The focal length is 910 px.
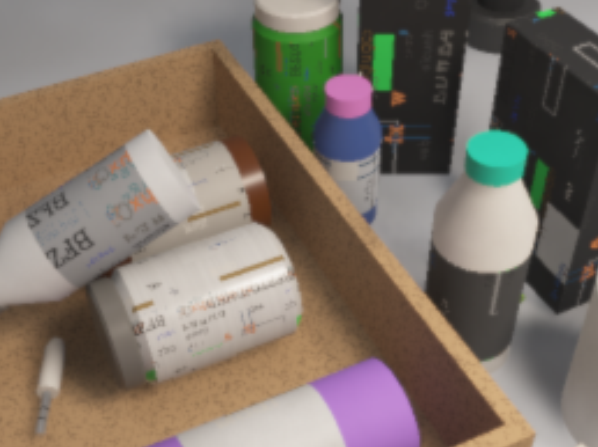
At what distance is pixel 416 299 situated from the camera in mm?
500

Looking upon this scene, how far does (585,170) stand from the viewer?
51.6 centimetres

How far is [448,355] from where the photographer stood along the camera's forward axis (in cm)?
47.5

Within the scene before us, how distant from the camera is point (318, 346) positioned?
1.870 ft

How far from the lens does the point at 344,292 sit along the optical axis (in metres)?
0.59

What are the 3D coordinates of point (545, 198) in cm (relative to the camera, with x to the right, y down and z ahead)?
(14.9, -1.5, 55.9)

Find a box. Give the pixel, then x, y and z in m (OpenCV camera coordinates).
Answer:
(575, 144), at (0.154, -0.044, 0.516)

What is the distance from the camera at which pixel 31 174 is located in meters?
0.69

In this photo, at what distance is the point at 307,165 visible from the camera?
1.928 ft

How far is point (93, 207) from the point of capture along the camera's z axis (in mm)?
497

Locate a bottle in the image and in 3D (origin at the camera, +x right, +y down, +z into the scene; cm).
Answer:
(483, 246), at (9.6, 1.2, 48.1)
